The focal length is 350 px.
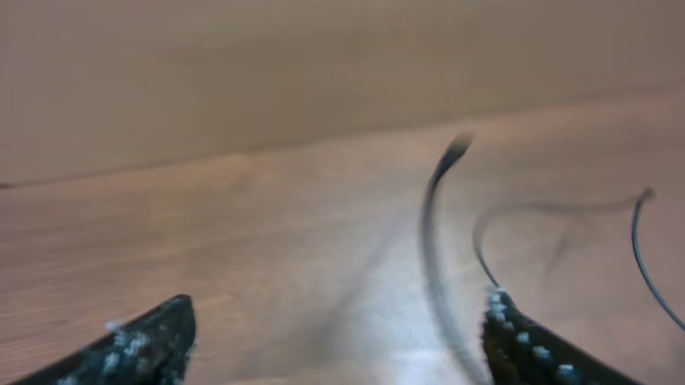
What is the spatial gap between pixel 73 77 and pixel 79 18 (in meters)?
0.098

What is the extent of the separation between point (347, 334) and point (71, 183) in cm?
56.8

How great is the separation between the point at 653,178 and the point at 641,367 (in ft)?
1.009

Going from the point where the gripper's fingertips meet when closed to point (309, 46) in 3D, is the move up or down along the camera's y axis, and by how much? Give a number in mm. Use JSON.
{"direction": "up", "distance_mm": 229}

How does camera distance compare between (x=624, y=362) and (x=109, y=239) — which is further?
(x=109, y=239)

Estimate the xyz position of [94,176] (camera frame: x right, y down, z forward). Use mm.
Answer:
(-460, -30, 637)

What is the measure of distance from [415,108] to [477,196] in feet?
0.606

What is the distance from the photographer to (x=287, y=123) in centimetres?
59.7

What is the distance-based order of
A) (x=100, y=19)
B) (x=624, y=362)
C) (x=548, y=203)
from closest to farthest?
(x=100, y=19) < (x=624, y=362) < (x=548, y=203)

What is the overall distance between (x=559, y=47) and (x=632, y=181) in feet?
0.848

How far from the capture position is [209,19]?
407mm

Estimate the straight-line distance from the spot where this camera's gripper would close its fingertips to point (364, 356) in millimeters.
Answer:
439

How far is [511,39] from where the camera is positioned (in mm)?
502

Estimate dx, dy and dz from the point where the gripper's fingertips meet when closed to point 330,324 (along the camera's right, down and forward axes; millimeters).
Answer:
(-19, 158, 412)

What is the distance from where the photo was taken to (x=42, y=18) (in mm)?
379

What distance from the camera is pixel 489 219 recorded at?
56.3 centimetres

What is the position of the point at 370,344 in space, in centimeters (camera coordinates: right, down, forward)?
(3.8, 21.6, 49.3)

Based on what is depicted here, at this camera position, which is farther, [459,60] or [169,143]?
[169,143]

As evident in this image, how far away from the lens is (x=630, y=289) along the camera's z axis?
19.89 inches

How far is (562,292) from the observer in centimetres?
50.9

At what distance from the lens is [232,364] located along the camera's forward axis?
492 mm

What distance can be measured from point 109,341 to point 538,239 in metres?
0.595

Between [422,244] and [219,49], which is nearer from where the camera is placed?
[219,49]

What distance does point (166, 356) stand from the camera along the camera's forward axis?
0.081m

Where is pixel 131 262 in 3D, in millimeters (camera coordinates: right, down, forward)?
(-347, 113, 563)

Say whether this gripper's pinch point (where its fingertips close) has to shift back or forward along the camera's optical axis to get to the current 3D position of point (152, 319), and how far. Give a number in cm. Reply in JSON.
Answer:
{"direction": "back", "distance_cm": 2.0}

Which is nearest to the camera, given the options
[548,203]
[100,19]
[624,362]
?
[100,19]
